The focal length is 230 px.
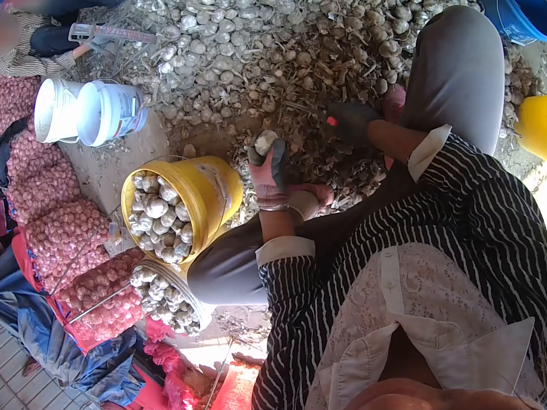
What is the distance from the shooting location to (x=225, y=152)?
0.825 meters

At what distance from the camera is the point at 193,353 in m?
1.522

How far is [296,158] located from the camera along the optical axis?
0.692 meters

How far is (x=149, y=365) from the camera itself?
213.1 centimetres

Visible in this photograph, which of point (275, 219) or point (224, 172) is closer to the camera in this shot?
point (275, 219)

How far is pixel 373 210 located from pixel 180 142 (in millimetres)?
750

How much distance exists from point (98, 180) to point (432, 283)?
1.539 meters

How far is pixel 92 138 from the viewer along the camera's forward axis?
0.664m

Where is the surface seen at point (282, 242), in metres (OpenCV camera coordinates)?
(0.017, 0.070, 0.426)

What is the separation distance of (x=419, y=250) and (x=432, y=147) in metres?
0.150

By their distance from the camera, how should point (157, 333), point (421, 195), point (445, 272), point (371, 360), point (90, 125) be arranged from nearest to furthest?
point (371, 360)
point (445, 272)
point (421, 195)
point (90, 125)
point (157, 333)

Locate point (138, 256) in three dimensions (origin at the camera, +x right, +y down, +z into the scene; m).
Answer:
(-0.628, 0.245, 0.936)

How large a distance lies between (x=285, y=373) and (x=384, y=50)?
2.311 ft

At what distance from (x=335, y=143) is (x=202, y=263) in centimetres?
47.7

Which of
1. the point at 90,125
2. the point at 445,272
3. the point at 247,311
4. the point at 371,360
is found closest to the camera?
the point at 371,360

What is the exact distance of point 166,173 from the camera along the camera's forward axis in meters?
0.518

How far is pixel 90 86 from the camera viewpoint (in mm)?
577

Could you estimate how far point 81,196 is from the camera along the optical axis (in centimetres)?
120.7

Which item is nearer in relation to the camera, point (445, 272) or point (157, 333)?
point (445, 272)

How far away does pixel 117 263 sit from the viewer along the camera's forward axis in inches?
32.14

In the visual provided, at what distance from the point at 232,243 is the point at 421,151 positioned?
413mm

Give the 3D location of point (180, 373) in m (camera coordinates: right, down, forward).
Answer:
(-0.860, 1.595, 1.621)

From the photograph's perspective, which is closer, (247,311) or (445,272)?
(445,272)
